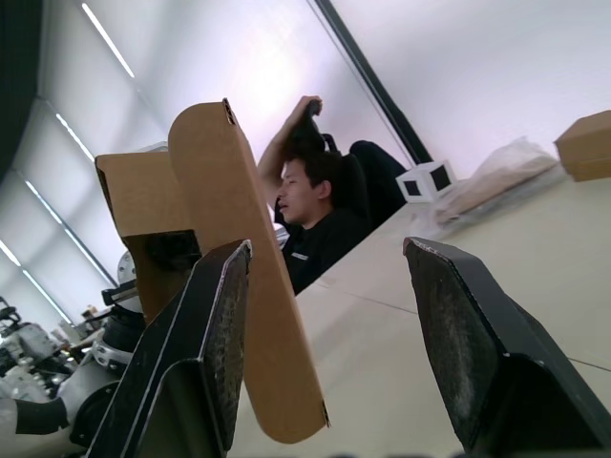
Question: How far away does pixel (151, 191) sit from the point where this was shot?
Answer: 14.7 centimeters

Question: Order pixel (172, 153) and pixel (300, 180) by distance to the camera: which is closest?
Answer: pixel (172, 153)

Question: Could you estimate how far pixel (515, 208) is from the camera?
Answer: 54.5 centimeters

